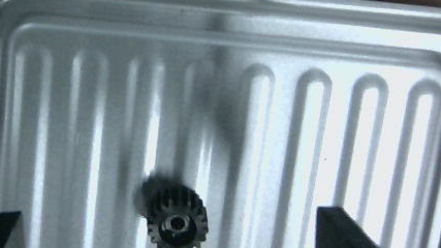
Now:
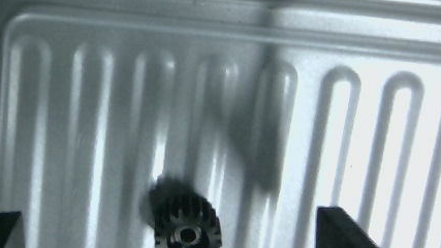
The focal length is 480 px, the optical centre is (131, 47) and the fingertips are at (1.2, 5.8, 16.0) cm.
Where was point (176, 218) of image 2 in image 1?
[167, 208]
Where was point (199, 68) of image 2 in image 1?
[186, 72]
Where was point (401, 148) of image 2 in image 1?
[370, 142]
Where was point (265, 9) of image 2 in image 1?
[246, 18]
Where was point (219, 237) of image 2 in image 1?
[205, 224]
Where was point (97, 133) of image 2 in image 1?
[94, 132]
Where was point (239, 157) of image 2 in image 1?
[223, 152]
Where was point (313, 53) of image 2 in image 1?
[289, 57]
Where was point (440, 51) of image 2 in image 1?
[403, 54]
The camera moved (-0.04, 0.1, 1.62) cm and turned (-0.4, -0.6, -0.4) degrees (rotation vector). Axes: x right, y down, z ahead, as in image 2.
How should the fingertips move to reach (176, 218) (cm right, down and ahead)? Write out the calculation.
Same point in image 1: (167, 208)
Lens distortion: small
Corrected for the turn = (167, 208) rotated by (0.4, 0.6, 0.4) degrees = (171, 205)
Shift in y = 205 - 218 = -13 px
Pixels from centre = 205 - 47 = 158 px
Depth = (focal length × move down - pixels from centre × move ahead) / shift = (480 × 0.1 - 158 × 1.62) / (-13) = (48 - 255.96) / (-13) = -207.96 / (-13) = 16.0 cm
Right of the camera = (x - centre x) × depth / focal length = (176 - 131) × 16.0 / 480 = 1.5 cm
Down from the camera = (y - centre y) × depth / focal length = (218 - 47) × 16.0 / 480 = 5.7 cm
Offset = (right, down, depth) - fingertips = (1.5, 5.7, 16.0) - (1.2, 5.8, 16.0) = (0.3, -0.1, 0.0) cm
Between the fingers? yes
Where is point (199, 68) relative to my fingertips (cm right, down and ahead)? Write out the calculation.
Same point in image 1: (186, 72)
Lens distortion: small
Corrected for the turn = (186, 72) rotated by (0.4, 0.6, 0.4) degrees = (191, 69)
Shift in x = 191 - 199 = -8 px, too small to triangulate
Estimated depth ≈ 15.6 cm
Right of the camera = (x - centre x) × depth / focal length = (199 - 131) × 15.6 / 480 = 2.2 cm
Down from the camera = (y - centre y) × depth / focal length = (68 - 47) × 15.6 / 480 = 0.7 cm
Offset = (right, down, depth) - fingertips = (2.2, 0.7, 15.6) - (1.2, 5.8, 16.0) = (1.0, -5.1, -0.4) cm
Between the fingers? no
